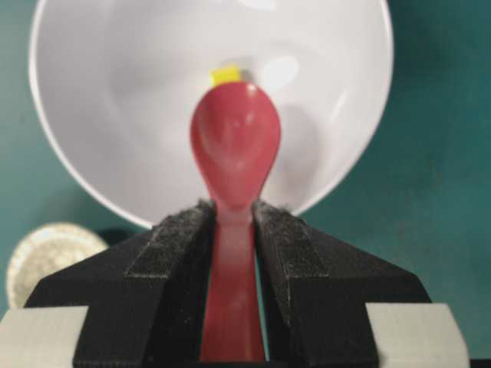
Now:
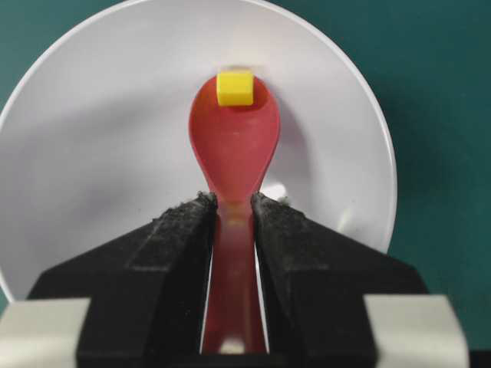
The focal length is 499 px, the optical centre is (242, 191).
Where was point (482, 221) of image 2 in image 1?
[479, 72]
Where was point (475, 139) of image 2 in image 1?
out of view
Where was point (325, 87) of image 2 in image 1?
out of view
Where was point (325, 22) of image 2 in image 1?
out of view
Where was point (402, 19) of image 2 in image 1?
out of view
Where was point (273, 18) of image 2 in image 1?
out of view
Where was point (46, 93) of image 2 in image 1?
out of view
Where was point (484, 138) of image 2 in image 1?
out of view
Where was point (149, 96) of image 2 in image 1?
out of view
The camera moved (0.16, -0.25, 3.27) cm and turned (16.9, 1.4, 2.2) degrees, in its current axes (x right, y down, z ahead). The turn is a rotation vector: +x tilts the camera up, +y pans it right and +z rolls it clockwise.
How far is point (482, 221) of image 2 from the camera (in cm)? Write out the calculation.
Match in image 1: (479, 72)
Lens distortion: small
Corrected for the turn = (479, 72) rotated by (-16.9, -1.4, -2.2) degrees = (456, 213)
Shift in x = 456 - 482 = -26 px
Pixels from centre = 456 - 242 = 214 px
Depth = (focal length * move right - pixels from centre * move ahead) / shift = (499 * 0.16 - 214 * 3.27) / (-26) = (79.84 - 699.78) / (-26) = -619.94 / (-26) = 23.8 cm
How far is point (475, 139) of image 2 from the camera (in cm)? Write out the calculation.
Match in image 1: out of view, so can't triangulate
Depth: about 24.6 cm
